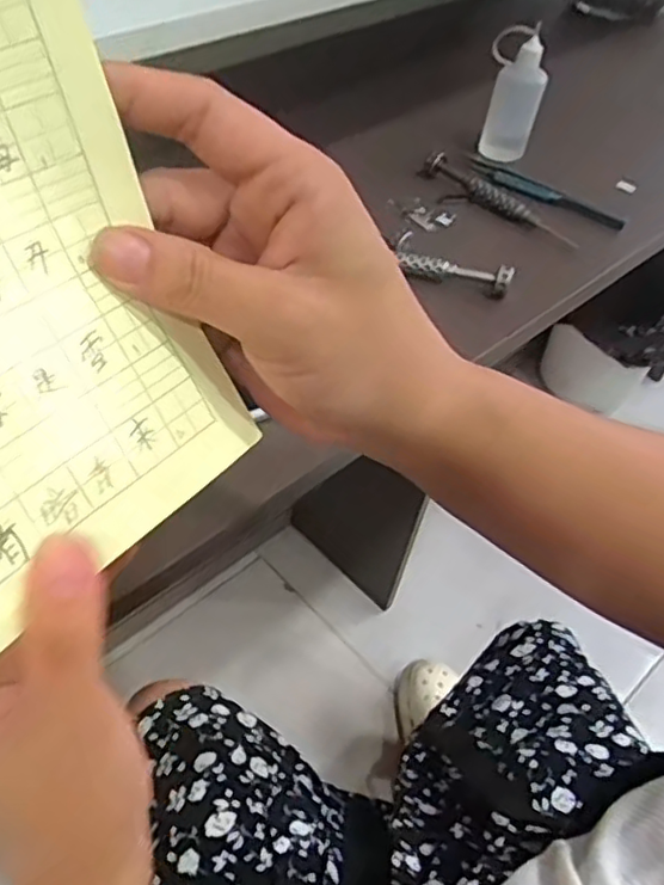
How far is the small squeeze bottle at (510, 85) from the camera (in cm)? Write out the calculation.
Edges: (525, 25), (505, 164)
Real size ≈ 10.5 cm
Apparent size = √((525 − 505)² + (164 − 25)²) = 140 px
Focal length ≈ 720 px
Distance = focal length × real size / apparent size = 720 × 10.5 / 140 = 54.0 cm
